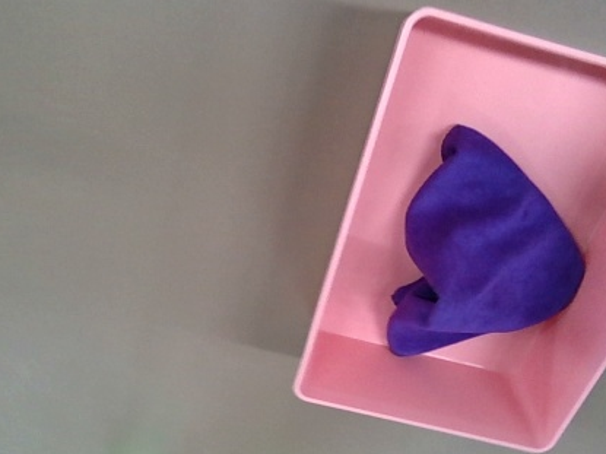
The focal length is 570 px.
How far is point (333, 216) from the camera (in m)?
0.515
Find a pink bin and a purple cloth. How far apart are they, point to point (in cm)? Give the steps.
Pink bin: pixel (355, 256), depth ≈ 53.3 cm
Purple cloth: pixel (488, 240), depth ≈ 47.4 cm
Gap in the image plane ≈ 10.6 cm
Depth gap = 53.3 - 47.4 = 5.9 cm
Straight-line distance = √(gap in the image plane² + depth gap²) = √(10.6² + 5.9²) = 12.1 cm
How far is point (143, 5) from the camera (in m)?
0.434
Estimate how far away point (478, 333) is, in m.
0.546
